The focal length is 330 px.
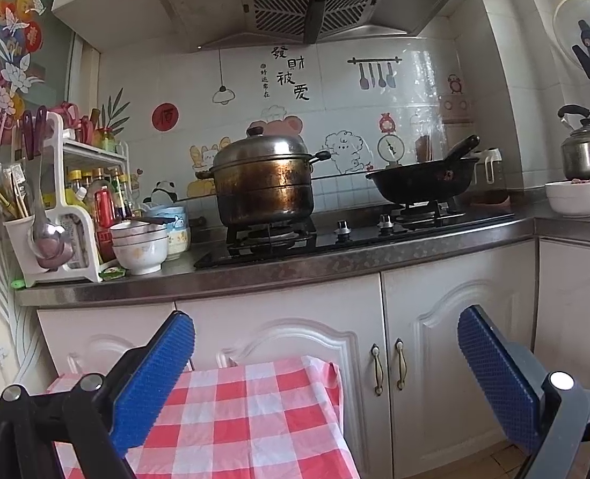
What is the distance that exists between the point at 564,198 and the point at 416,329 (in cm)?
43.0

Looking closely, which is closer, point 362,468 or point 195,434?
point 195,434

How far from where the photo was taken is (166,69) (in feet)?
3.42

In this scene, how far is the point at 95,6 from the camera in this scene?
695 millimetres

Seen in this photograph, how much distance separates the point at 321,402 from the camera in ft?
1.54

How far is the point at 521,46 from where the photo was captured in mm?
819

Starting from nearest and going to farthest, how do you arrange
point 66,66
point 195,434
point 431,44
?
point 195,434, point 66,66, point 431,44

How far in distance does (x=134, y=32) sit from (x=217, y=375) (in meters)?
1.17

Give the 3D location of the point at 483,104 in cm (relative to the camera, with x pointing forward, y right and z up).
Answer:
(100.4, 69.6, 50.1)

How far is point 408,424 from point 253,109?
1.07 meters

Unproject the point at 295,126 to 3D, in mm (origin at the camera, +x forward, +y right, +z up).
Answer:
(1092, -4, 390)

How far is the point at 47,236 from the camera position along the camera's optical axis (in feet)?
1.74

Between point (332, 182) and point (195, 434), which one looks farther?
point (332, 182)

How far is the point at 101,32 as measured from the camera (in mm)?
865

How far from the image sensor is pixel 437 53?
1070 millimetres

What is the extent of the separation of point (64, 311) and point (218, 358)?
38.6 cm

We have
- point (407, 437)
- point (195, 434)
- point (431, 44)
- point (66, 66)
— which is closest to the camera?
point (195, 434)

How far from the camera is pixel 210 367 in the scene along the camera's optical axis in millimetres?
637

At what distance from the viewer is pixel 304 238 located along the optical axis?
769mm

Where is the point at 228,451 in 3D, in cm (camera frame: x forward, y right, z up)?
(37.7, -9.6, -29.0)

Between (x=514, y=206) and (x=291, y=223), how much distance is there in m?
0.68

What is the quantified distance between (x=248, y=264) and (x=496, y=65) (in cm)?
104.1

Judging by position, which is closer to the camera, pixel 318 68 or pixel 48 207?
pixel 48 207
